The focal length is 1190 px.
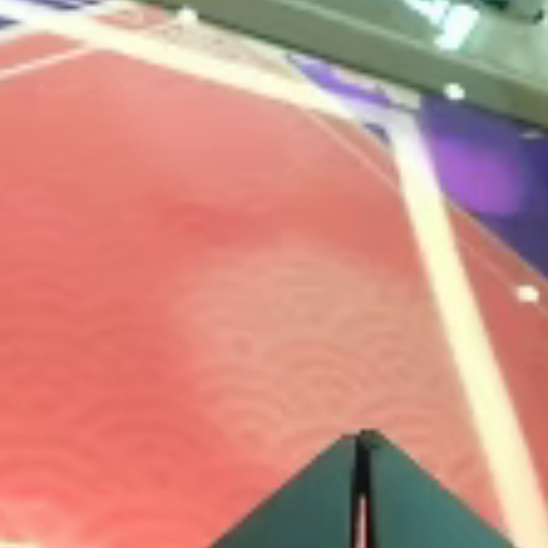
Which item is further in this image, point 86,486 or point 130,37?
point 130,37

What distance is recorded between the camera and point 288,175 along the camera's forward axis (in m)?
0.87

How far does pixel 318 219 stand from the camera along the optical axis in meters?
0.85

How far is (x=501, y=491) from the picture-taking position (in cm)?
73.0

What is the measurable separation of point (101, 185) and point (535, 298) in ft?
1.12

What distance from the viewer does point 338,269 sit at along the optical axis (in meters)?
0.82

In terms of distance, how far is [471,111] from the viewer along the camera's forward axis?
1.06 metres

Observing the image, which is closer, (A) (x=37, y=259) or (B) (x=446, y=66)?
(A) (x=37, y=259)

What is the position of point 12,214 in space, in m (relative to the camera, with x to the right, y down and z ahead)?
(-0.158, -0.036, 0.725)

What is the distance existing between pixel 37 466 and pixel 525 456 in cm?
32.4

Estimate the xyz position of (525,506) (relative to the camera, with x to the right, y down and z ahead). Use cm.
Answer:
(15.6, 14.4, 72.9)

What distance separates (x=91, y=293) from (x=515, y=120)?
0.52 m

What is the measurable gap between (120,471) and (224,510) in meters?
0.06

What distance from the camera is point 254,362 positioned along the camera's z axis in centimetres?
72.0

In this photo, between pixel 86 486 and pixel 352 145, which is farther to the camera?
pixel 352 145

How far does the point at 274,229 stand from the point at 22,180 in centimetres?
17.5

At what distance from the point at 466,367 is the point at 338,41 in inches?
14.08

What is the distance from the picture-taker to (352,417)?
28.46 inches

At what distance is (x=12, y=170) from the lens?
753 millimetres

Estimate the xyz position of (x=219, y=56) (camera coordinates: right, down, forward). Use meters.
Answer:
(-0.043, -0.173, 0.946)

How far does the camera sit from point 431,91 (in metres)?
1.06
